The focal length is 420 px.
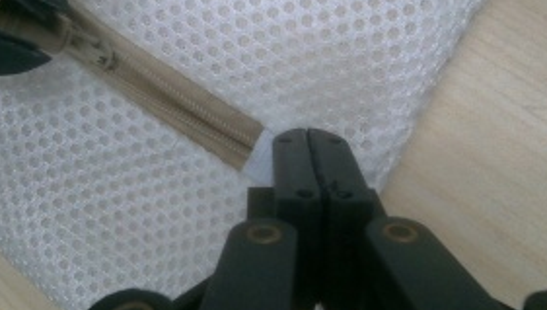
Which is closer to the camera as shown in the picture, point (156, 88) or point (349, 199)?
point (349, 199)

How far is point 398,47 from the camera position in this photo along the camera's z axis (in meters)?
0.10

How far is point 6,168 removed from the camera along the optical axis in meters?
0.12

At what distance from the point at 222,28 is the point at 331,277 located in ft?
0.23

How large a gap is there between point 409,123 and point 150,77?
0.223 feet

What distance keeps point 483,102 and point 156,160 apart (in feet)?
0.28

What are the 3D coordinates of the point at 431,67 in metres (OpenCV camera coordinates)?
(0.038, -0.021, 0.102)

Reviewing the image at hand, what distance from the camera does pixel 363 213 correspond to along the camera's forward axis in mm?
70

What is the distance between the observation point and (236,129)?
4.32 inches

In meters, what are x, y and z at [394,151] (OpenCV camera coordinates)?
(0.030, -0.001, 0.104)

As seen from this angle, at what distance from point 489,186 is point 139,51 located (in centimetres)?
9.7

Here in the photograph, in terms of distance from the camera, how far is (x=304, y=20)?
0.351 feet

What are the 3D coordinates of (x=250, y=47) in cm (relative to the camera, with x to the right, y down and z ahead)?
(-0.6, -2.8, 10.9)

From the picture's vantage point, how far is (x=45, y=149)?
0.12m

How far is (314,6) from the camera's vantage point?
0.11m

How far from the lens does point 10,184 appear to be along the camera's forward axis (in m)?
0.12

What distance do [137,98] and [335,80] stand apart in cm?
5.3

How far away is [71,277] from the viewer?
0.12m

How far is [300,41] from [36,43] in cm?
6.3

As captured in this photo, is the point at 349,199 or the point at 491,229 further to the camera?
the point at 491,229

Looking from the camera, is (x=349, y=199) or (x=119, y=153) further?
(x=119, y=153)
